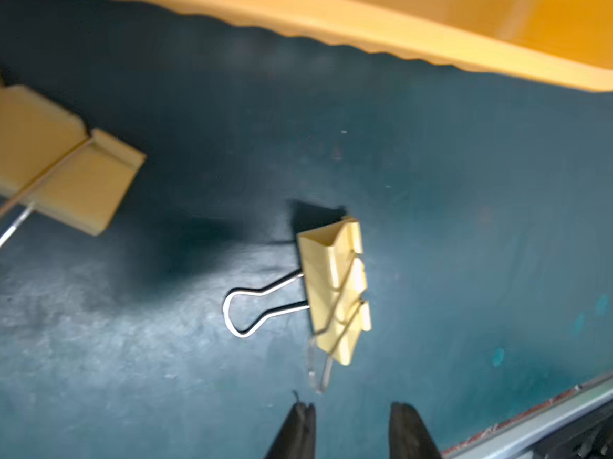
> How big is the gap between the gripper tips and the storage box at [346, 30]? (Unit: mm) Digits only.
90
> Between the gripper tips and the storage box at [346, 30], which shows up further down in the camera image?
the gripper tips
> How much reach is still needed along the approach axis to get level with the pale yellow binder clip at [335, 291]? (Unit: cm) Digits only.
5.4
